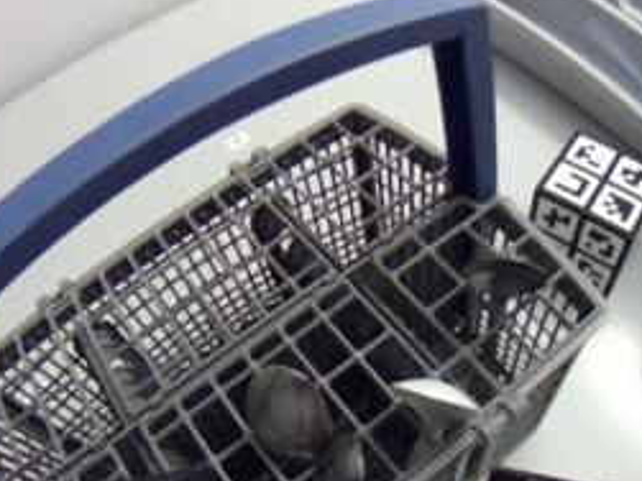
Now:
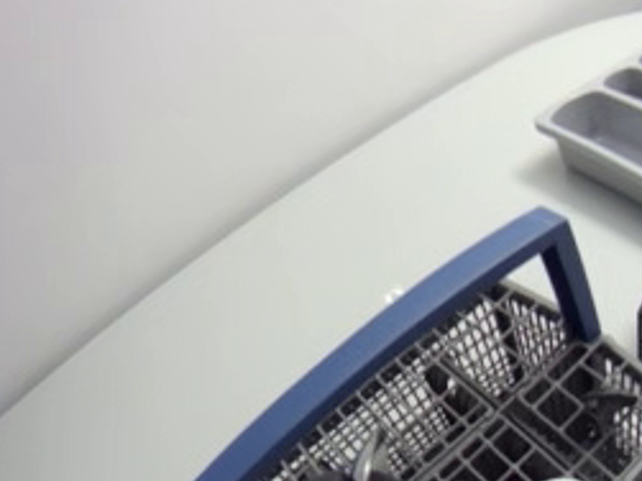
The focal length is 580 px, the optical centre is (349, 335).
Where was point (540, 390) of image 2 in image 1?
[405, 253]
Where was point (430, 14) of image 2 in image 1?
out of view
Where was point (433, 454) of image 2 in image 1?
[249, 325]
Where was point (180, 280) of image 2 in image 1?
[7, 111]
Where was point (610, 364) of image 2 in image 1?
[501, 237]
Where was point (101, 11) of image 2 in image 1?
out of view
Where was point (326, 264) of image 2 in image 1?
hidden
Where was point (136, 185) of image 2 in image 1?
out of view
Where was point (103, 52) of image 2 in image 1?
out of view
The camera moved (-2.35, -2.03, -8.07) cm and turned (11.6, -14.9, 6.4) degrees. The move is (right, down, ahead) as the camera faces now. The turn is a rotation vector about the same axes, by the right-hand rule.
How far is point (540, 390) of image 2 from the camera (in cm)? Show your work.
Same point in image 1: (405, 253)
Lens distortion: too large to triangulate
Estimated depth: about 28.3 cm
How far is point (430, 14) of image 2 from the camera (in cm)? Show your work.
Same point in image 1: out of view, so can't triangulate
Estimated depth: about 67.3 cm
